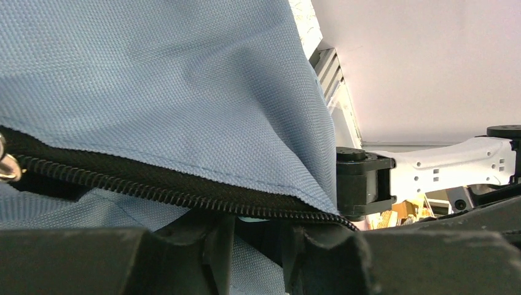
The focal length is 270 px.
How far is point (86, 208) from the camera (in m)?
0.132
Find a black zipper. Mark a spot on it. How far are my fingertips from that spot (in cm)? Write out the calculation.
Where the fingertips would meet: at (257, 183), depth ≈ 14.9 cm
Black zipper: at (91, 169), depth ≈ 7.5 cm
Forward = object depth - fingertip depth = 7.5 - 14.9 = -7.4 cm
Right of the fingertips ≈ -4.7 cm
Down from the fingertips ≈ -1.3 cm
Distance = √(forward² + right² + down²) = √((-7.4)² + (-4.7)² + (-1.3)²) = 8.9 cm
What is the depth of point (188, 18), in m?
0.107
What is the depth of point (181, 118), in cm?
9.3
